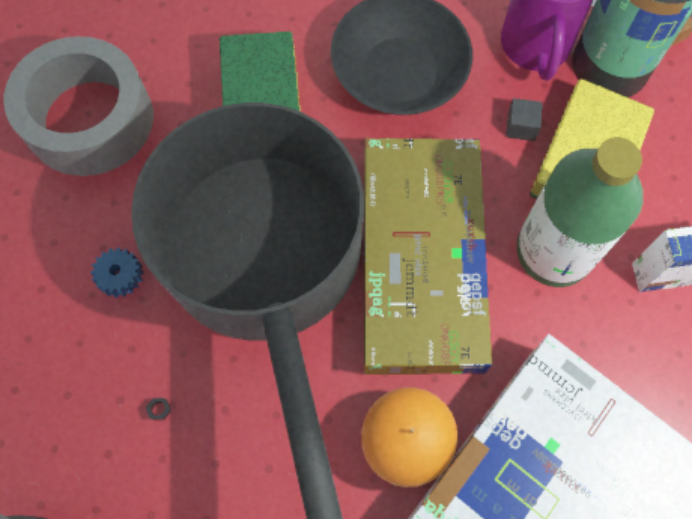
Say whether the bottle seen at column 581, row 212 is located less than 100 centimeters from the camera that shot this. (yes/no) Yes
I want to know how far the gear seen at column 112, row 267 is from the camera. Approx. 68.4 centimeters
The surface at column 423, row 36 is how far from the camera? Approx. 75.6 centimeters
